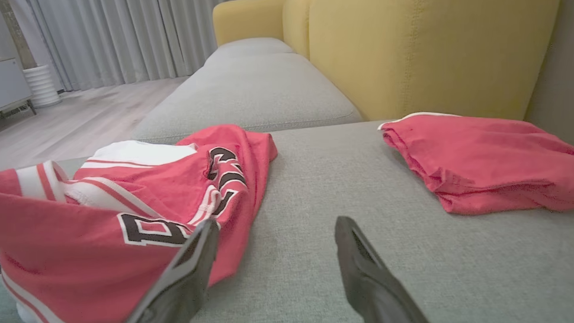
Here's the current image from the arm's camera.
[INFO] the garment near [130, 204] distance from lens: 17.9 centimeters
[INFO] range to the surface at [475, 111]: 64.1 centimeters
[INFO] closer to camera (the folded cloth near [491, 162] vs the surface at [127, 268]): the surface at [127, 268]
